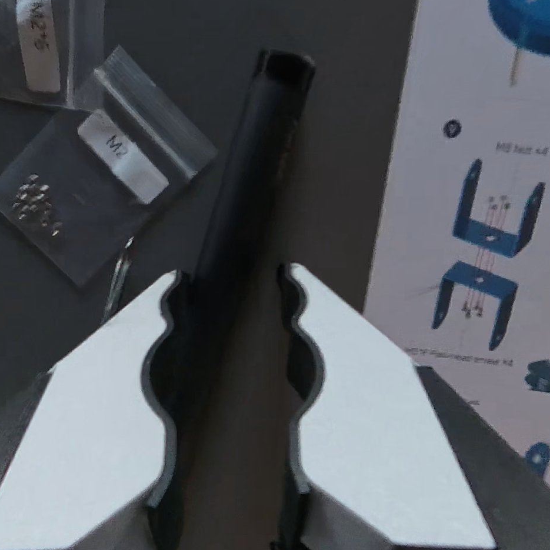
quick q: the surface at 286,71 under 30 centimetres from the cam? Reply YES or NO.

YES

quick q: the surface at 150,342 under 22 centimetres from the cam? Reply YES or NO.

YES

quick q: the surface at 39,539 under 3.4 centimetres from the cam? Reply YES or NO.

NO

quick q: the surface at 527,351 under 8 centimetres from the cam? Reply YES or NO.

NO

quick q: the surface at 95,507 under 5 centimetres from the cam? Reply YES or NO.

NO

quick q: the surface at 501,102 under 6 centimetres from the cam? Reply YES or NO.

NO

